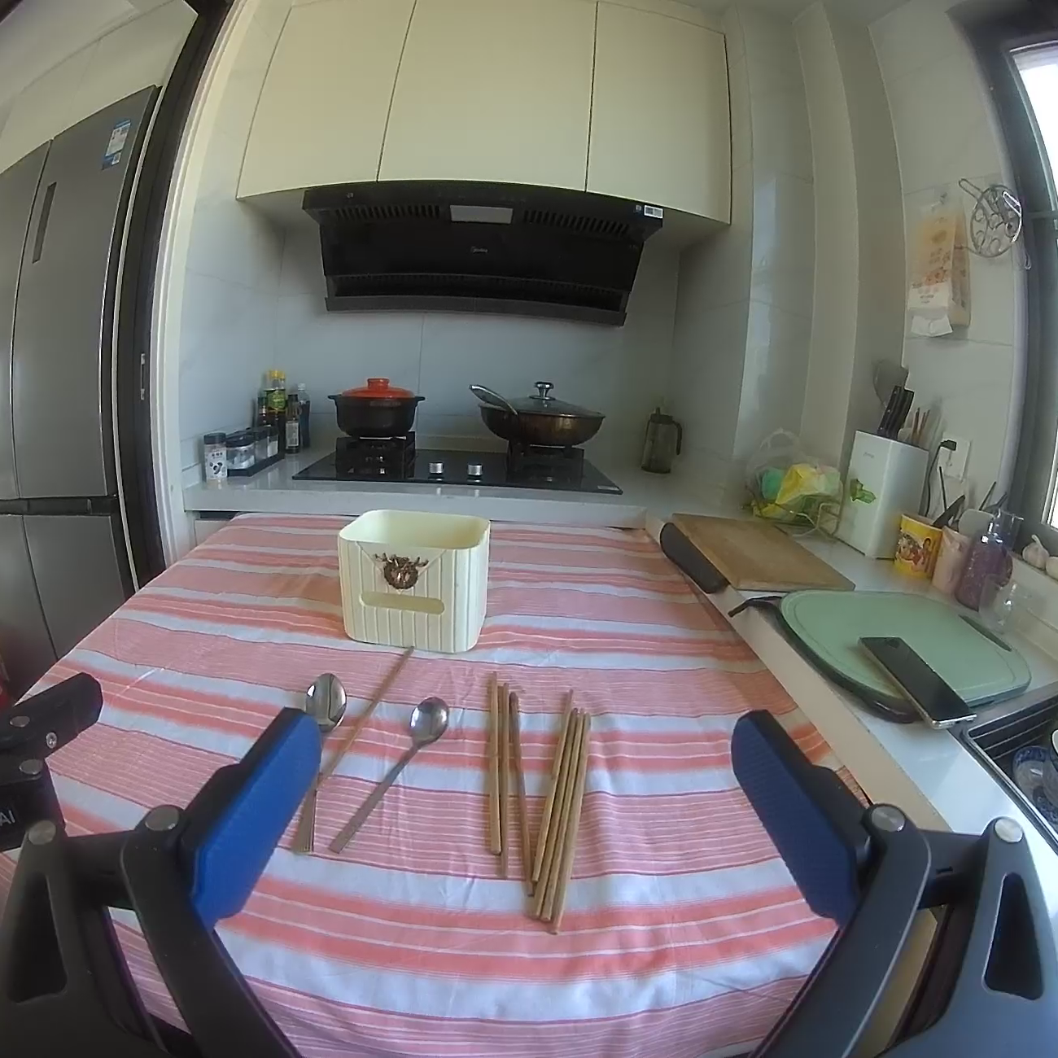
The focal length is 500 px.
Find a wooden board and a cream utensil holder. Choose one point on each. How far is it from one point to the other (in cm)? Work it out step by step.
Wooden board: at (751, 553), depth ≈ 72.3 cm
Cream utensil holder: at (412, 570), depth ≈ 51.4 cm
Gap in the image plane ≈ 47.2 cm
Depth gap = 72.3 - 51.4 = 20.9 cm
Total distance = sqrt(gap in the image plane^2 + depth gap^2) = sqrt(47.2^2 + 20.9^2) = 51.6 cm
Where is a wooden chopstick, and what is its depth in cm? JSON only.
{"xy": [583, 729], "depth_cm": 43.9}
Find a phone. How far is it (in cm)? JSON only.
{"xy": [919, 681], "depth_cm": 37.9}
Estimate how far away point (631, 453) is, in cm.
154.7
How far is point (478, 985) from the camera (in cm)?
20.4
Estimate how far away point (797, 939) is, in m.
0.224
